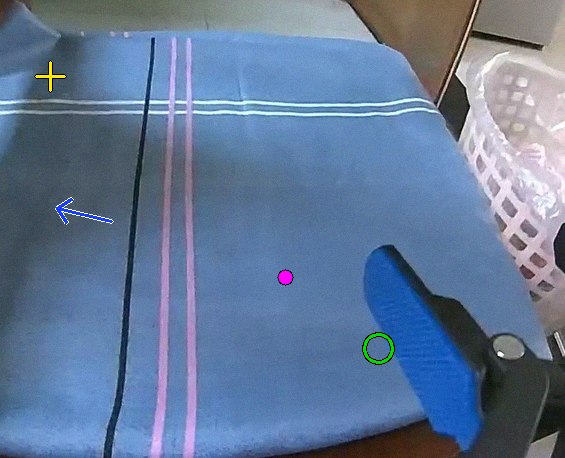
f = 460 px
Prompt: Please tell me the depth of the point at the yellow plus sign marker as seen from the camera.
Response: 13.6 in

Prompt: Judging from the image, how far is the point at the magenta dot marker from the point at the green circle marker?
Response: 2.7 in

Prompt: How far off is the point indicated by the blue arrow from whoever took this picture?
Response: 10.4 in

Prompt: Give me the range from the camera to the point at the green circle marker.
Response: 9.8 in

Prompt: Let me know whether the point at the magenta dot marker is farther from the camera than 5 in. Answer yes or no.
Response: yes

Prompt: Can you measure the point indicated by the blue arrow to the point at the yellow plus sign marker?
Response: 6.2 in

